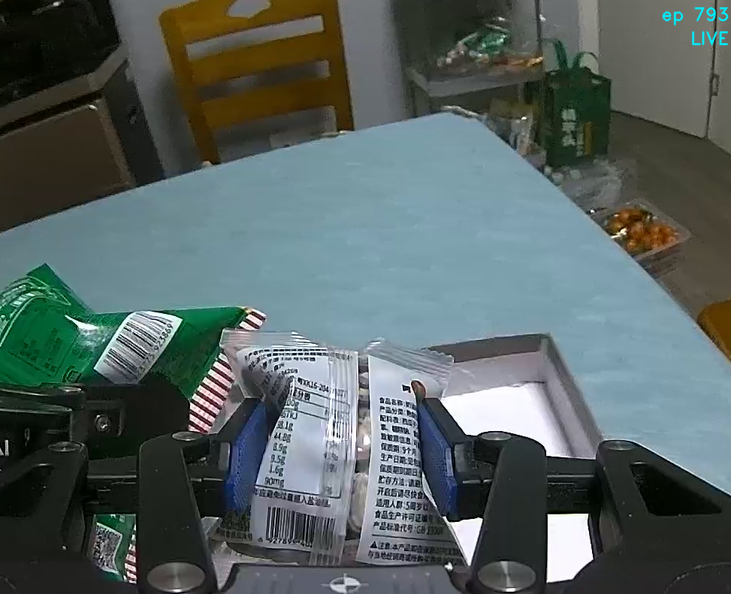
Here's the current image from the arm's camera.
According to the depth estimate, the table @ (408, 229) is 18.9 in from the camera.
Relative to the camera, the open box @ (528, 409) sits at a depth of 12.2 in.
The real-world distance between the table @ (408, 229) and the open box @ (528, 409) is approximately 8.6 in.
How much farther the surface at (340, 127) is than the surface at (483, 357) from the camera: 40.3 in.
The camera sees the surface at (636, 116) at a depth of 96.5 in.
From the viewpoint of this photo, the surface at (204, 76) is 49.4 in away.
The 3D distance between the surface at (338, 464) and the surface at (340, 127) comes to 51.7 in.
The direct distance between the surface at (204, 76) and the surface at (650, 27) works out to 80.0 in.
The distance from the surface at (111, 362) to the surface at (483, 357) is 8.5 in.
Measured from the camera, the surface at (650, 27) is 83.1 in away.
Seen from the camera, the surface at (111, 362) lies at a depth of 6.4 in.
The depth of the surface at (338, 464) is 4.5 in.
